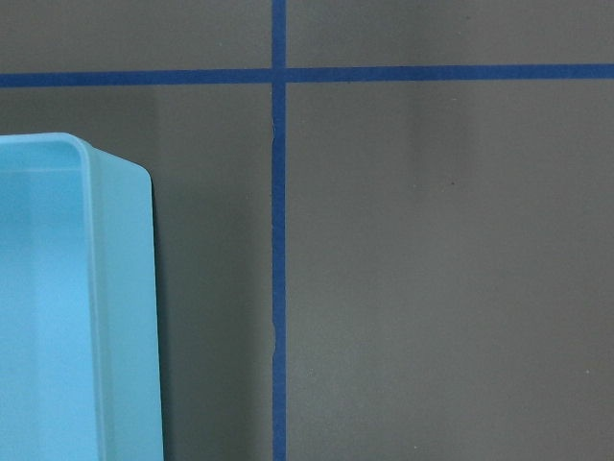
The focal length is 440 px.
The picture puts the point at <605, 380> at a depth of thirty-three centimetres.
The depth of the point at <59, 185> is thirty-four centimetres.
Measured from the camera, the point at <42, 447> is thirty-five centimetres away.
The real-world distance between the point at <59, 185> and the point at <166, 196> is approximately eight centimetres.
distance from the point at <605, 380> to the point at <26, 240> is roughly forty-five centimetres
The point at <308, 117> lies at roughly thirty-three centimetres from the camera.
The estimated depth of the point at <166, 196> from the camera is thirty-four centimetres.
